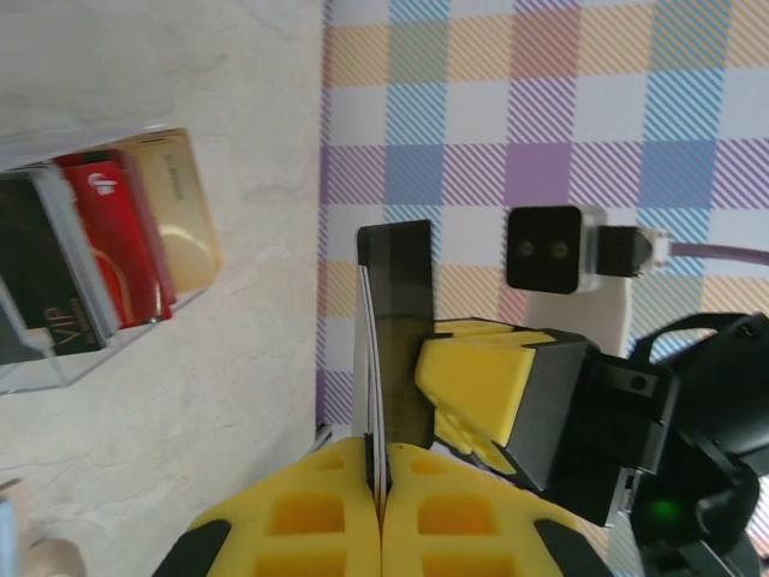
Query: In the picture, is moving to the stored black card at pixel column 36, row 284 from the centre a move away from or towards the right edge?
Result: away from
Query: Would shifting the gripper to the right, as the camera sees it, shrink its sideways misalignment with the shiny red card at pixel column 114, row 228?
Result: no
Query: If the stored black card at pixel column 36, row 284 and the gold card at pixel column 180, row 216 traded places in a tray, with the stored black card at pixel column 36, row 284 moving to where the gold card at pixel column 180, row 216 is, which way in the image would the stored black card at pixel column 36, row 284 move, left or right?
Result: right
